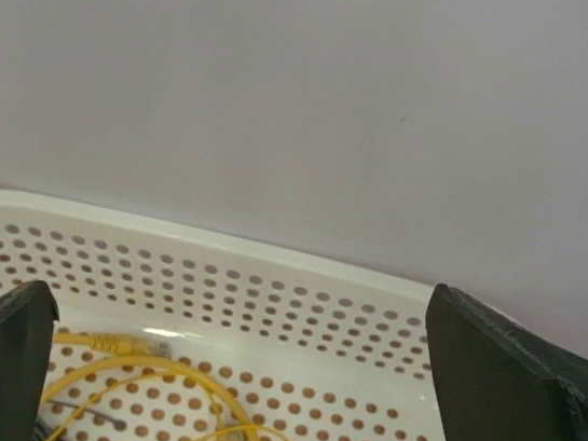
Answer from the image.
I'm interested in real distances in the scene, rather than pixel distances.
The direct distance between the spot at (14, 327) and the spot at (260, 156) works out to 17.4 cm.
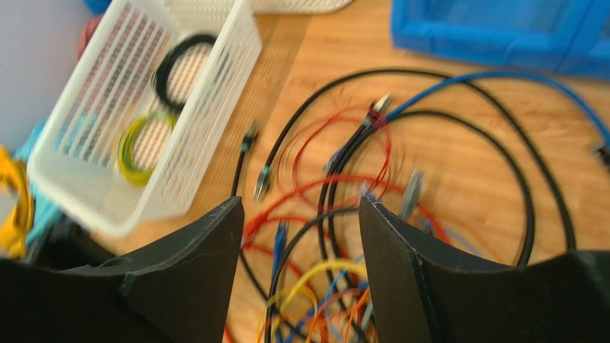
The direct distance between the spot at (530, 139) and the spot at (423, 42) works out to 14.0 cm.
